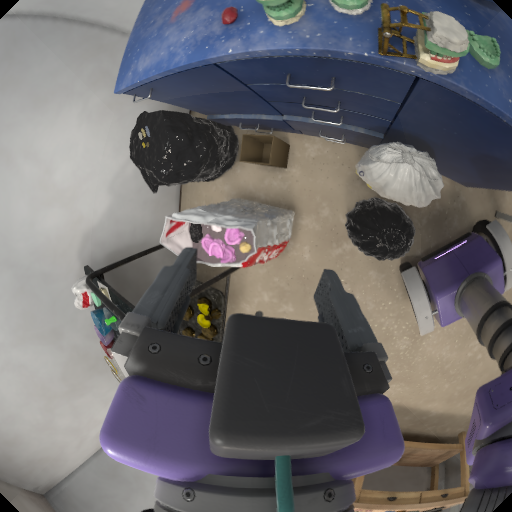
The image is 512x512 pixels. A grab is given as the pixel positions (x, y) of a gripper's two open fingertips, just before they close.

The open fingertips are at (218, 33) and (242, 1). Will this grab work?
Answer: Yes

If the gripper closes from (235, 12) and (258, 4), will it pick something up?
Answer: No

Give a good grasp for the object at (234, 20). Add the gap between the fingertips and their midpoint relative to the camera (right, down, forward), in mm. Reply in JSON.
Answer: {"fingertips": [[220, 20], [244, 12]], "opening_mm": 50, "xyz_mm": [-43, -424, 194]}

